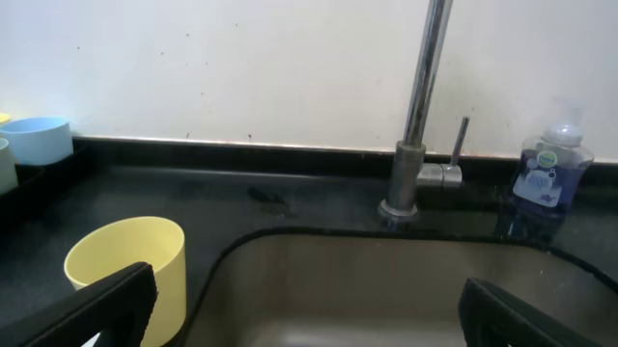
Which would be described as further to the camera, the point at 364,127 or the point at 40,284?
the point at 364,127

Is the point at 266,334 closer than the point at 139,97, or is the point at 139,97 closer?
the point at 266,334

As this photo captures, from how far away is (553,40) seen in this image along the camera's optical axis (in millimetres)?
445

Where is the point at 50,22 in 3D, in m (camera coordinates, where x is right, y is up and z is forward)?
(-0.361, 0.217, 0.442)

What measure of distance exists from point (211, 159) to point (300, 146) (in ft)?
0.475

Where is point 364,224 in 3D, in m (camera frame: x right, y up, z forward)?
(0.074, -0.061, 0.408)

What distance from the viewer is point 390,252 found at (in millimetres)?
402

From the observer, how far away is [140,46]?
45.4 cm

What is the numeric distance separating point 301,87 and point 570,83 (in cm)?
40.2

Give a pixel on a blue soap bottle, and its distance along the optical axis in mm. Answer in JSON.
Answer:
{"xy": [545, 178], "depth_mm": 440}

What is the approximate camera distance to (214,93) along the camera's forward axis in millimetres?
481

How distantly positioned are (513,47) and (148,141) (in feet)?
1.861

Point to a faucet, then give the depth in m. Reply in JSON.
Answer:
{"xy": [415, 145], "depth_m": 0.395}

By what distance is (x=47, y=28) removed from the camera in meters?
0.445

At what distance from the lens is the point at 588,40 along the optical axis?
444 mm

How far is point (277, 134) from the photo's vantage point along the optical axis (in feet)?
1.664

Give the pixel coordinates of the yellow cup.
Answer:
(125, 261)

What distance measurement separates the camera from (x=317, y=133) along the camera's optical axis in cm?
50.5

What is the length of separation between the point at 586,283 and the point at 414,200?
0.211m
